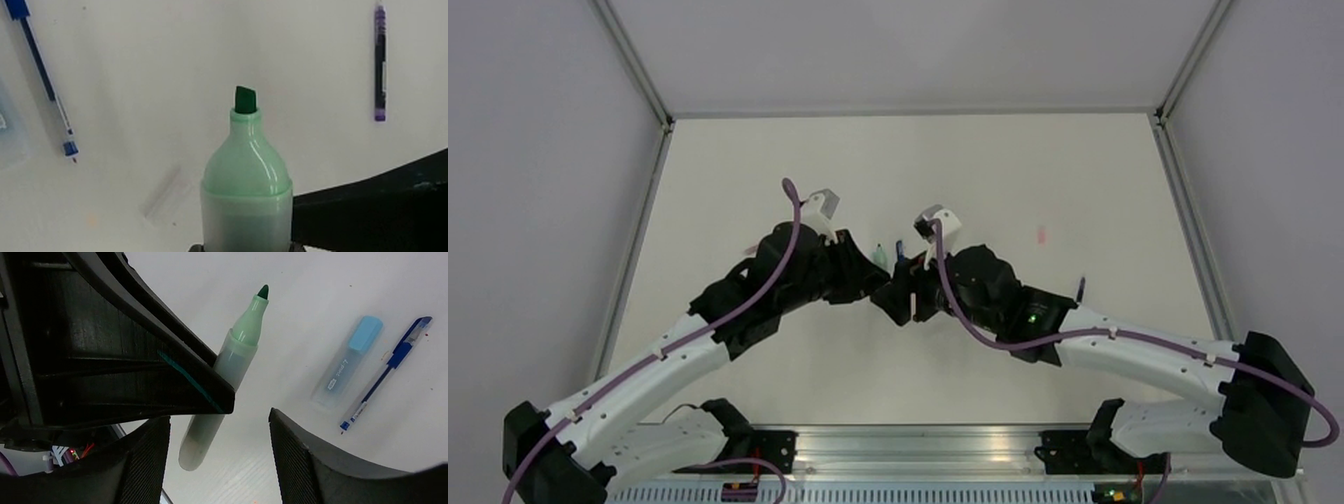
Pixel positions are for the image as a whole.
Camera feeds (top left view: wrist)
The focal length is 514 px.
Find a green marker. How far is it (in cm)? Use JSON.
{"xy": [246, 189], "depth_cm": 12.4}
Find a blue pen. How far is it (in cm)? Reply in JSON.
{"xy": [24, 26], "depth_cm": 29.5}
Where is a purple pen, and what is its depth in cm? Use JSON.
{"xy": [380, 59], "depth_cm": 50.6}
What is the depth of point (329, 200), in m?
0.165
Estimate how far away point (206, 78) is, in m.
0.381
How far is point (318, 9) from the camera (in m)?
0.458
